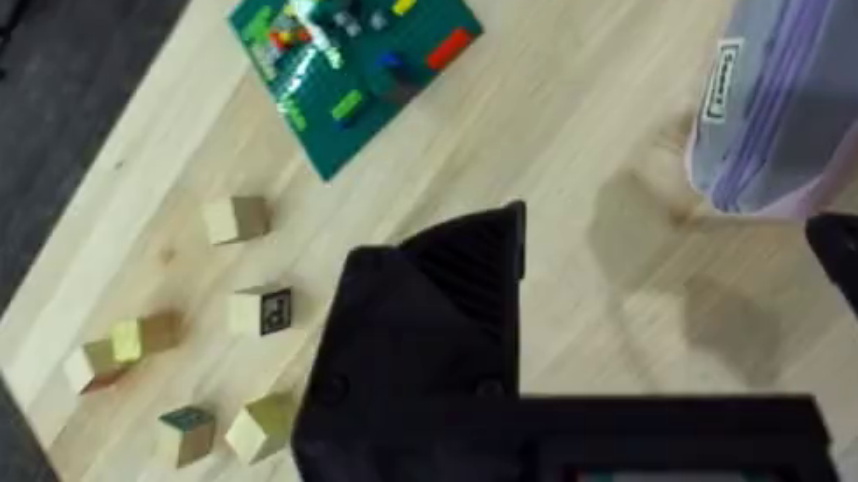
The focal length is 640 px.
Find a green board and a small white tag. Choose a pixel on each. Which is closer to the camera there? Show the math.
Green board: pixel (344, 76), depth ≈ 44.9 cm
Small white tag: pixel (729, 44), depth ≈ 30.1 cm
Compare the depths: 30.1 < 44.9
Closer to the camera: small white tag
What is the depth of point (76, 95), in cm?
193.5
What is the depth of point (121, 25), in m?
1.858
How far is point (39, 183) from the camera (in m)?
1.995
